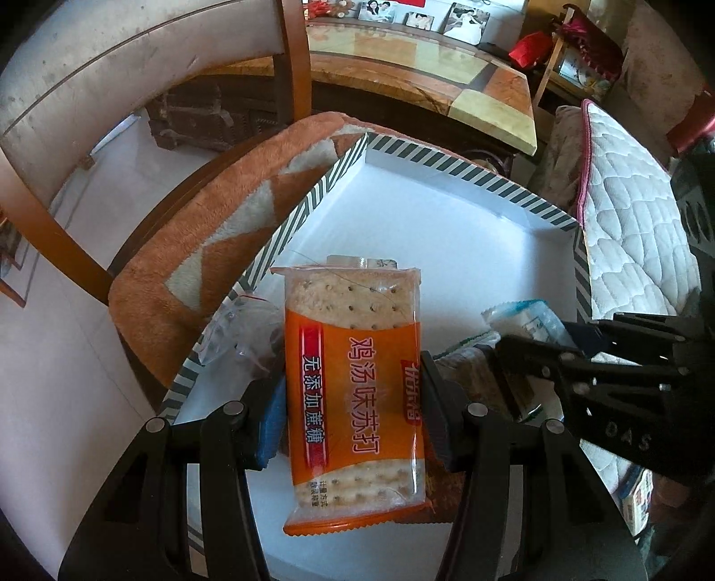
Prompt: Point to an orange cracker packet.
Response: (x=353, y=393)

Prompt: Of the point at (x=171, y=285) and the point at (x=230, y=230), which has the smaller depth?
Response: point at (x=171, y=285)

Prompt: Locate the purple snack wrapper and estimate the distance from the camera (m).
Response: purple snack wrapper not visible

Prompt: Is there a wooden table in this image?
Response: yep

Prompt: How far is the point at (x=422, y=155) to the orange plush cushion near (x=188, y=250) in m? Roughly is fine.
Response: 0.22

Prompt: Give the 3D distance separating the brown packet near (x=483, y=371) and the point at (x=275, y=183). (in m) Roughly is fine.
Response: 0.23

